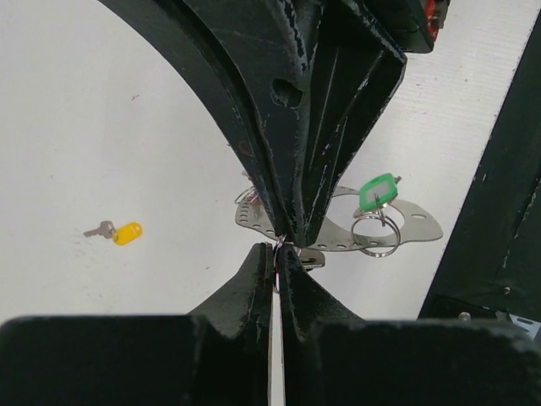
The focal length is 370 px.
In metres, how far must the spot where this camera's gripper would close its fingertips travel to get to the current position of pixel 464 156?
0.32

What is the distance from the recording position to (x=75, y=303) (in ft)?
1.88

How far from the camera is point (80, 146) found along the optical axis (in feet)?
1.65

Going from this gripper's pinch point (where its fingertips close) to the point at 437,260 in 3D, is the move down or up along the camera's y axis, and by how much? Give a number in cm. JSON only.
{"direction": "down", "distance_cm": 4.7}

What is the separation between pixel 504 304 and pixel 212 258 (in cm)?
35.6

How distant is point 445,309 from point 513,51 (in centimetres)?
28.5

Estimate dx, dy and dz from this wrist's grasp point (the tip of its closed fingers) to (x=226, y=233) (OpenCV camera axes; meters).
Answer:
(-0.060, 0.019, 0.327)

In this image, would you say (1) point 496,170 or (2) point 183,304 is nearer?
(1) point 496,170

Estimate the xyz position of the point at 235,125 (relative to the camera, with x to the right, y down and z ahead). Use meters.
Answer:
(-0.009, -0.020, 0.098)

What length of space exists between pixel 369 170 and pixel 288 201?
313 millimetres

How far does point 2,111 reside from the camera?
0.52 meters

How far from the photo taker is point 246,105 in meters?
0.09

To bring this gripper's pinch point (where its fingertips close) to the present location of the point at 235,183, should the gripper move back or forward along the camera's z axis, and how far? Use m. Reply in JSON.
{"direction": "forward", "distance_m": 0.307}

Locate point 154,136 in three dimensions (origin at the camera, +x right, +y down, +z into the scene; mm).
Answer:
(-147, -84, 470)

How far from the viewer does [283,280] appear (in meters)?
0.10

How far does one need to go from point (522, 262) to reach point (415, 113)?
7.93 inches

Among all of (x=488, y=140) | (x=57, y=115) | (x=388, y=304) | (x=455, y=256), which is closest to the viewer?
(x=488, y=140)

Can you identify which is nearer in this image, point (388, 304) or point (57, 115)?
point (388, 304)

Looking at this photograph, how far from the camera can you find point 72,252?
0.55 m

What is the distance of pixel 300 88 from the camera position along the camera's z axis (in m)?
0.08

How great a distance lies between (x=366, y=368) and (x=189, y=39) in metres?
0.07

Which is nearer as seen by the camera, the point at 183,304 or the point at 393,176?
the point at 393,176

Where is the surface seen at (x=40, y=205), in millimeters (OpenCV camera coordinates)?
(-337, 3, 545)

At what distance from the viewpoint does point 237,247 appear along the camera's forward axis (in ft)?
1.56

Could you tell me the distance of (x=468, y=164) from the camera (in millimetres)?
381

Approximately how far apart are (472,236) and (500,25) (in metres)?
0.21

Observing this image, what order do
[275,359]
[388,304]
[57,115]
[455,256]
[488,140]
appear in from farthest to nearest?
[57,115]
[388,304]
[455,256]
[488,140]
[275,359]
